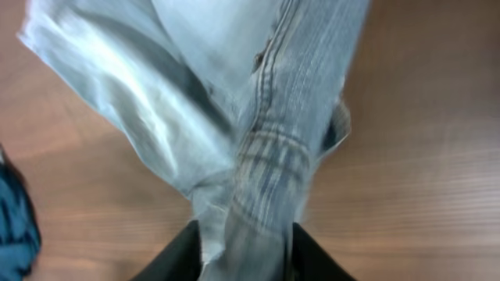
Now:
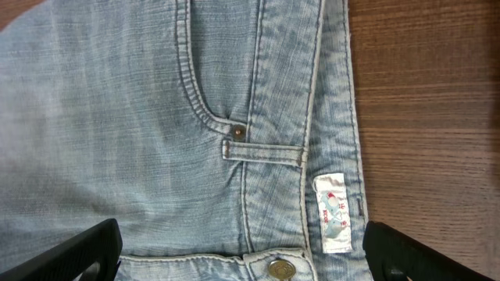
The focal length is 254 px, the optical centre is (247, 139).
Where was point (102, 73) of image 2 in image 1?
out of view
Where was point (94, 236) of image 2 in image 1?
on the gripper
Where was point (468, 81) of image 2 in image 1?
out of view
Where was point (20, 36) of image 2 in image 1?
out of view
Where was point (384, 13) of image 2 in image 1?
out of view
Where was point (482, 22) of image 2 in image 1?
out of view
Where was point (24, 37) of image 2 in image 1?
out of view
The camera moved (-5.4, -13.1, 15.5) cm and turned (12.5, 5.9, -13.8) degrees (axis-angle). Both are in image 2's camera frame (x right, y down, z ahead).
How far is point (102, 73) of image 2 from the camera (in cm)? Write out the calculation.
Match in image 1: out of view, so can't triangulate
Depth by eye ≈ 20.4 cm
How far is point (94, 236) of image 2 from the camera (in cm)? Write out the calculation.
Match in image 1: it moves with the camera, so can't triangulate
Depth by eye ≈ 7.7 cm
